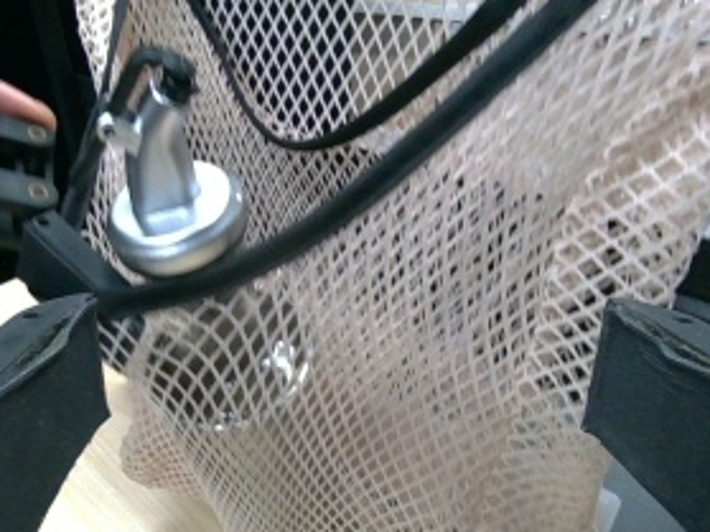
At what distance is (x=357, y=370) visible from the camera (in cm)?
18.2

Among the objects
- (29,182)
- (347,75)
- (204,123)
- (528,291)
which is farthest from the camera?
(204,123)

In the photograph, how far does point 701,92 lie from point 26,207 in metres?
0.157

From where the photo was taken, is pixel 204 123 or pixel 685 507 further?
pixel 204 123

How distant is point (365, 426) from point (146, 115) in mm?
125

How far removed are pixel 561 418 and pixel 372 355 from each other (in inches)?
2.25

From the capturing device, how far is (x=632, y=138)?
0.133 m

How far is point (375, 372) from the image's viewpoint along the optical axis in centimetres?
18.1

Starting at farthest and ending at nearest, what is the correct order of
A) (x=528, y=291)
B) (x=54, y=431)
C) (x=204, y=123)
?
(x=204, y=123) > (x=528, y=291) > (x=54, y=431)

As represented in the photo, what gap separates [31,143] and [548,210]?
13.8 cm

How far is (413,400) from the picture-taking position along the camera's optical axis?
0.181 meters

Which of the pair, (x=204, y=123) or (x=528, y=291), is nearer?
(x=528, y=291)

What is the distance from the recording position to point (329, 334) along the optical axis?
178 millimetres

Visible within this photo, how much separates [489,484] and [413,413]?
1.28 inches

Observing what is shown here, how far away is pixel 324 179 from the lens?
20.3cm

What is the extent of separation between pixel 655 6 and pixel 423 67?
2.26 inches

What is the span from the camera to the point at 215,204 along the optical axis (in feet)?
0.420

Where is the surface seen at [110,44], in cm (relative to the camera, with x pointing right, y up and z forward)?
(-8.7, 7.9, 18.9)

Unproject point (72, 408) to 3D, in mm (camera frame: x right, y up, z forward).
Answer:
(-36, -18, 66)

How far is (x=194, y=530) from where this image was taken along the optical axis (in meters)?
0.318

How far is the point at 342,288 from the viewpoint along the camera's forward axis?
0.173 m

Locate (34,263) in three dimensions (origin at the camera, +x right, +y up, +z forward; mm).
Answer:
(-82, 1, 133)

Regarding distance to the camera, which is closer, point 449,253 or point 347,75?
point 449,253
